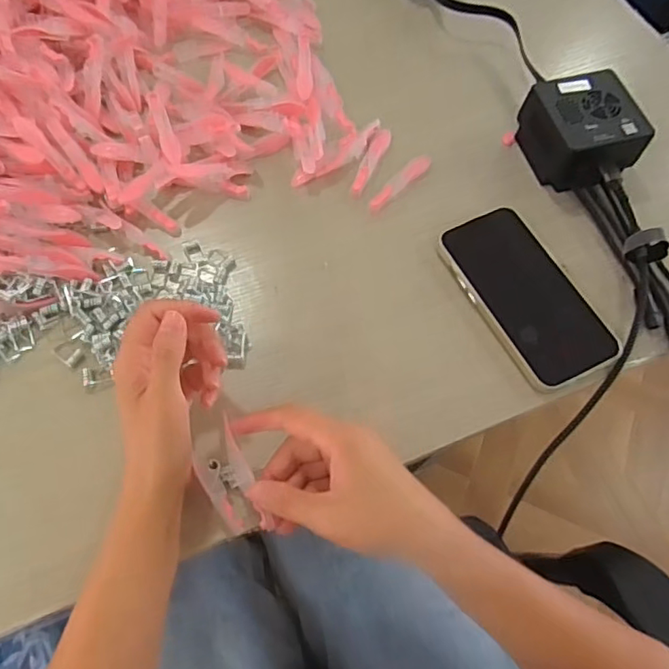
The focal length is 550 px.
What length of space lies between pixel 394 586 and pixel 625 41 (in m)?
0.569

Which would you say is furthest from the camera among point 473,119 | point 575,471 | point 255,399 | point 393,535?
point 575,471

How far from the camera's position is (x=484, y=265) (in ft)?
1.397

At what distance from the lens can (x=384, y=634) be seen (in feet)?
1.312

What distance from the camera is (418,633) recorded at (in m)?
0.404

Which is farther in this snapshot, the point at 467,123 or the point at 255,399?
the point at 467,123

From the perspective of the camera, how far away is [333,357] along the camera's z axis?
0.397m

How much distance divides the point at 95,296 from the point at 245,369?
0.128 metres

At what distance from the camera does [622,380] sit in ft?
3.863

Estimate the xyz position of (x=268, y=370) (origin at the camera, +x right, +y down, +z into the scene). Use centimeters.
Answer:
(-4.8, 2.6, 39.1)

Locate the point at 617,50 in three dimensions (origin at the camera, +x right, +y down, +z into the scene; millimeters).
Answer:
(287, -290, 592)

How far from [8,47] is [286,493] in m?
0.436

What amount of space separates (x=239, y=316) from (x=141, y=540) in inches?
6.79

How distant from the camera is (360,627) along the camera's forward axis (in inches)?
15.72

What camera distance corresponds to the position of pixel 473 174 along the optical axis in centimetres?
47.7

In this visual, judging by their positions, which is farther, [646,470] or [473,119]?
[646,470]

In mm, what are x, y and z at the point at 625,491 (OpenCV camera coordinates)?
(577, 315, 1129)

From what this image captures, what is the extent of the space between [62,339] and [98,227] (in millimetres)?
99

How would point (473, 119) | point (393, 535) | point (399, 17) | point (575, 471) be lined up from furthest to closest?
1. point (575, 471)
2. point (399, 17)
3. point (473, 119)
4. point (393, 535)

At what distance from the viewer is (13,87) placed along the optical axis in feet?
1.457

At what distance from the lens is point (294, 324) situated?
1.341 feet

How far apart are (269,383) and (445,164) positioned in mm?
248

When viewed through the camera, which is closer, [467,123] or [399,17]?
[467,123]
